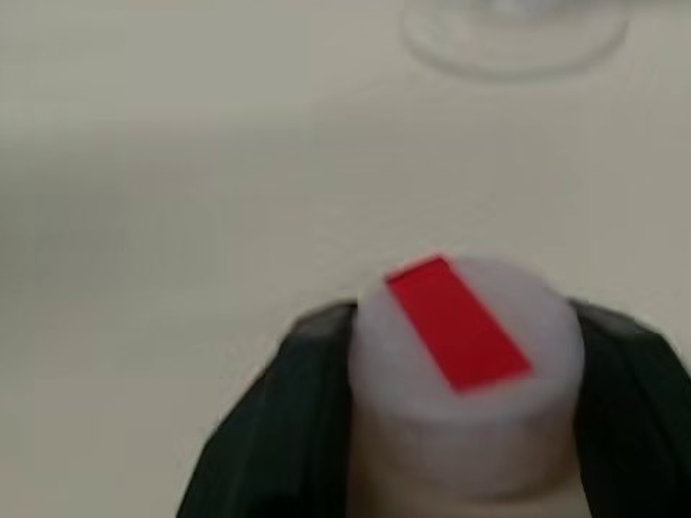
Compared to 50 mm, is the white cap at pixel (465, 378) wider? Yes or no?
Answer: No
